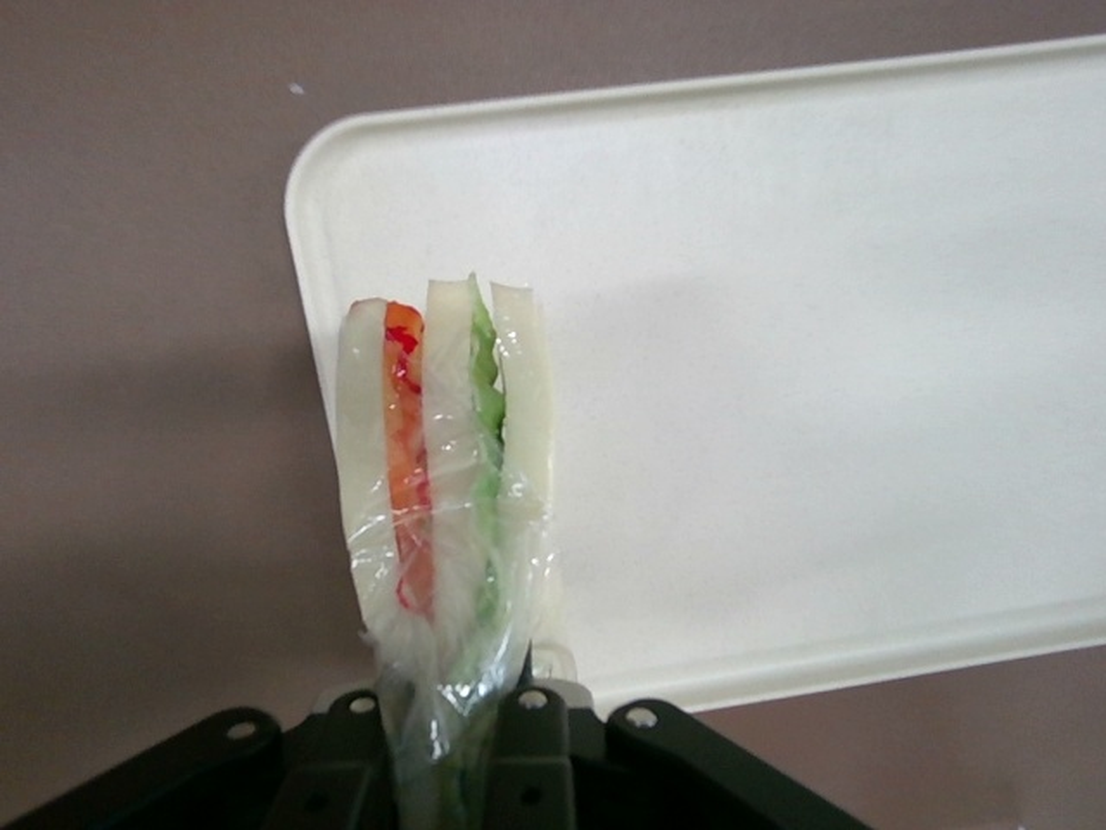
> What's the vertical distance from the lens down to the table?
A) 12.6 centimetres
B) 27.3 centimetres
B
